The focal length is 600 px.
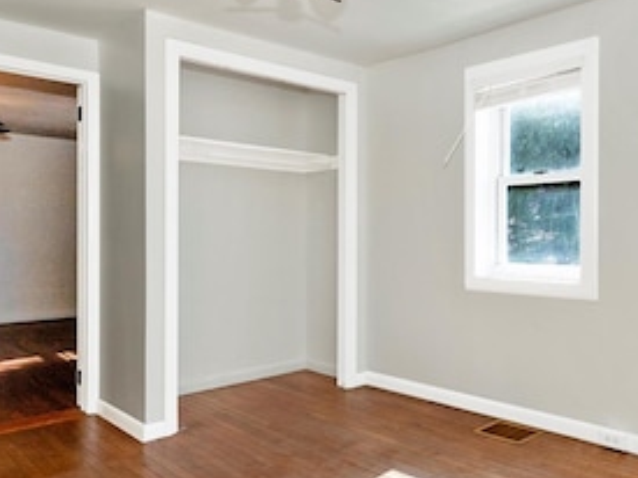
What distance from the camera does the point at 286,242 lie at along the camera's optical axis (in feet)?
17.8

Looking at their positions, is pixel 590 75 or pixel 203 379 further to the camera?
pixel 203 379

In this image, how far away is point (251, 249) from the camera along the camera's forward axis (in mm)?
5192

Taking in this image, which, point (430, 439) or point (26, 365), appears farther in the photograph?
point (26, 365)

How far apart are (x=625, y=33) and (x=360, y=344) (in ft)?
9.88

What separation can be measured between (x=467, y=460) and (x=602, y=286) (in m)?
1.26

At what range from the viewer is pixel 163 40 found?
3.87 m

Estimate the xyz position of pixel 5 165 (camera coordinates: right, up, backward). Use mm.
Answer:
(-4104, 999, -8650)

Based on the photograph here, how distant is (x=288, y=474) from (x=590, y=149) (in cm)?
249

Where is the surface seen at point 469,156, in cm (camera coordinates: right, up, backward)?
(107, 58, -404)

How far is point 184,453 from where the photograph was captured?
357 centimetres

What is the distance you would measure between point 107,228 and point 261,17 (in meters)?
1.78

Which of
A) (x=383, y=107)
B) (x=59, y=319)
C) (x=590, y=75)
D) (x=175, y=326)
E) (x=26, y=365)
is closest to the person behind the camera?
(x=590, y=75)

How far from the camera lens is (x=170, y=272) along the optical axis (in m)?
3.89

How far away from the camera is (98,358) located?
175 inches

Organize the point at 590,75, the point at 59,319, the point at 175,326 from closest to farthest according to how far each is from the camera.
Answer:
the point at 590,75 → the point at 175,326 → the point at 59,319

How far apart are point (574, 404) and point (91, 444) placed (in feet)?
9.57

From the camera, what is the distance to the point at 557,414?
3568 millimetres

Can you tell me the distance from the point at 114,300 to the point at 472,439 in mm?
2504

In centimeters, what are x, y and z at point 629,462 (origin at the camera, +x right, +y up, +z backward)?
(170, -122, -307)

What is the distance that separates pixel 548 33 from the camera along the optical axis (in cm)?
356

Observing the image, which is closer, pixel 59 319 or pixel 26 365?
pixel 26 365

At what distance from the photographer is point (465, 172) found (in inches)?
160
